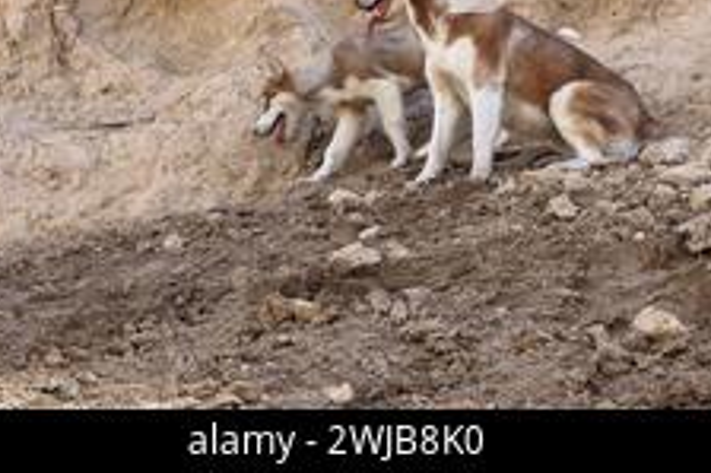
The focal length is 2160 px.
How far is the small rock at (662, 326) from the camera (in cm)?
765.6
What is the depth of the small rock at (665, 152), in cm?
947.7
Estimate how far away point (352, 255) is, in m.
8.69
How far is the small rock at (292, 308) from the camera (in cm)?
822.7
